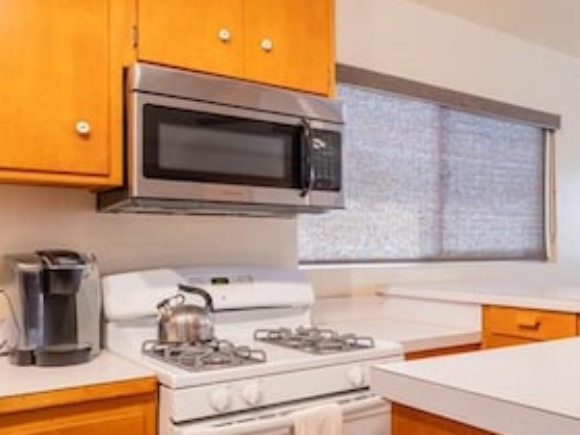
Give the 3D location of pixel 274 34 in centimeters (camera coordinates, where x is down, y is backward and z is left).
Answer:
(-61, -214, 4)

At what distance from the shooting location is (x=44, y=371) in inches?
64.7

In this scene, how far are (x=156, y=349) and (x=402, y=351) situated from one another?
29.4 inches

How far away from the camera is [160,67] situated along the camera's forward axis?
1.91 meters

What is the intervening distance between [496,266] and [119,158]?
2132mm

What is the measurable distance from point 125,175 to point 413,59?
1.62m

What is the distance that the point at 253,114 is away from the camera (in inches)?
80.2

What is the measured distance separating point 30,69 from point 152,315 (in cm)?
77

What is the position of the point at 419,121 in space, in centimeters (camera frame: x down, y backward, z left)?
(-47, -298, -65)

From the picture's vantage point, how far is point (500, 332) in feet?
7.27

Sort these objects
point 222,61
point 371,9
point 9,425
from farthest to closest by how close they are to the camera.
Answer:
point 371,9, point 222,61, point 9,425

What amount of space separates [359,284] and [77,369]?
4.47 ft

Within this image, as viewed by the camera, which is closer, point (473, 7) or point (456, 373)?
point (456, 373)

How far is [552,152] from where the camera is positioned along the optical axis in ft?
11.4

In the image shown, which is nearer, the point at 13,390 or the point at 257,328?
the point at 13,390

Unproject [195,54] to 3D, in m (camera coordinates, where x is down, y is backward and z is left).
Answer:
(-0.49, -1.99, 0.27)

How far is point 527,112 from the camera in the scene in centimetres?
331

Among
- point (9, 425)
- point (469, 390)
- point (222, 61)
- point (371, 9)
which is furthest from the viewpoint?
point (371, 9)

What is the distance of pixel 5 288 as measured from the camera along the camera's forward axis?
1960 mm

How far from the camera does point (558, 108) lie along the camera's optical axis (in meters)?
3.50

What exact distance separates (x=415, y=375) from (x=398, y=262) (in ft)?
6.52

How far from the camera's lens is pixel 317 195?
2.13 meters
